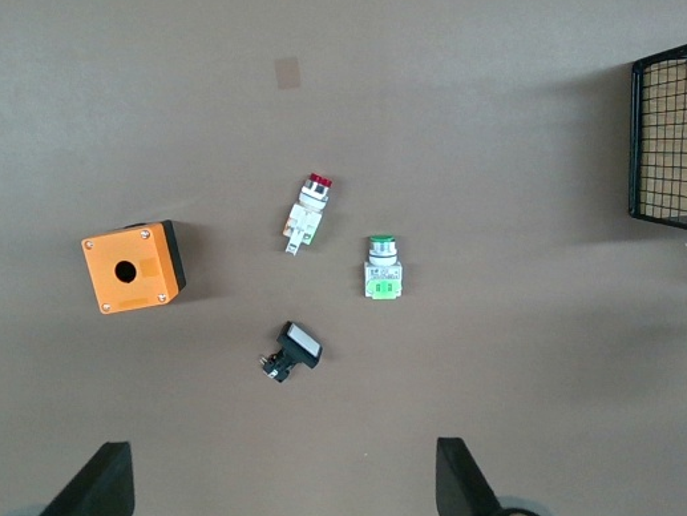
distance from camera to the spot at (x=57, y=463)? about 60.3 cm
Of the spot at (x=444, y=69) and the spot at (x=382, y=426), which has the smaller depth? the spot at (x=444, y=69)
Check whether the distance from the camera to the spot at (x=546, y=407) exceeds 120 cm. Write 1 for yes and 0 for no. 0
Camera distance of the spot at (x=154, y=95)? about 51.9 cm
